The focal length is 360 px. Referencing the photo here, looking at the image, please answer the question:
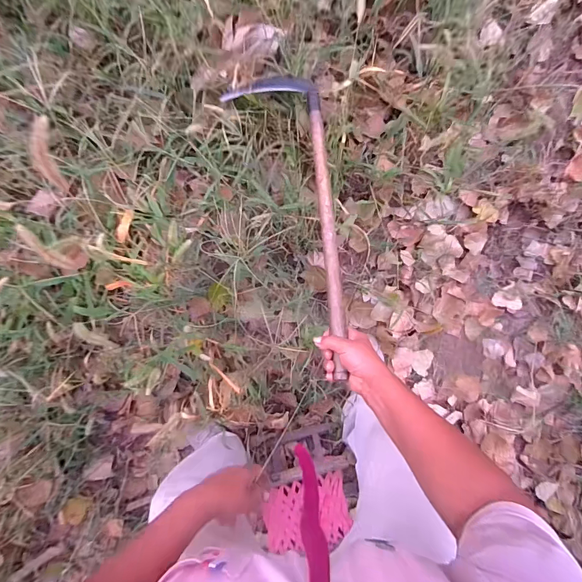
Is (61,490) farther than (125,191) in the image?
Yes

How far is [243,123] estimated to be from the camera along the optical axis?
78.1cm

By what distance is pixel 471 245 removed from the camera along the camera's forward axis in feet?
3.322

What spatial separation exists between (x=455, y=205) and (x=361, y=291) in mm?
341

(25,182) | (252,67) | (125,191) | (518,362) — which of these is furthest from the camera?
(518,362)

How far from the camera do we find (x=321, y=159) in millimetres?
658

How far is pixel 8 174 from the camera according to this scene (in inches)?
34.59

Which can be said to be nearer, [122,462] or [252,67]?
[252,67]

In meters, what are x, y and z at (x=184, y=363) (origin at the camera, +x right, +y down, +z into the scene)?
(-0.237, 0.162, 0.814)

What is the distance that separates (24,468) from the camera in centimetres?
95.2

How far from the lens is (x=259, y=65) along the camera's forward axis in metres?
0.728

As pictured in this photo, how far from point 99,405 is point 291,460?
0.588 metres

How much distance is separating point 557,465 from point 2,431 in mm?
1545

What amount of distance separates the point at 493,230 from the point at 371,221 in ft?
1.136

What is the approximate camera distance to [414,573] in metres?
0.288

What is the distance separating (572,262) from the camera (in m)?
1.004

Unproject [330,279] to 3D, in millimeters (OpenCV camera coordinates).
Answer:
(64, -19, 593)

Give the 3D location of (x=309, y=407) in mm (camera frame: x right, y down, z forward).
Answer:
(53, 335, 1053)

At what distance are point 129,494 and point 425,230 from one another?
1.140m

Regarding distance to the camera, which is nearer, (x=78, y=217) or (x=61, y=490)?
(x=78, y=217)

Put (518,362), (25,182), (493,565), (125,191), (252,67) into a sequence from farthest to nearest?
1. (518,362)
2. (25,182)
3. (125,191)
4. (252,67)
5. (493,565)

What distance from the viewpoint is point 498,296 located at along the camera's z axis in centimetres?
104.6

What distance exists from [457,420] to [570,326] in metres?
0.399
